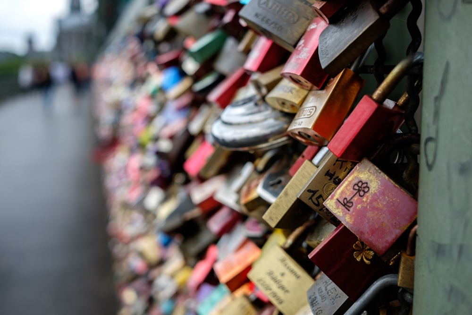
[request] In terms of depth, which comes first from the camera: the padlock shackle seen at <396, 76> or the gold padlock seen at <290, 201>?
[reply] the padlock shackle
[request] Along the viewing direction, how far away is pixel <467, 238>?
[reply] 30.3 cm
[request] how far away is the rusty padlock seen at <373, 116> from the camera in this shot
[reply] 35.4 cm
[request] For the brass padlock seen at <373, 206> and pixel <467, 41>, whose distance to the camera is larger?
[reply] the brass padlock seen at <373, 206>
[request] Along the viewing direction, how far away is pixel <442, 42>?
[reply] 31.0 cm
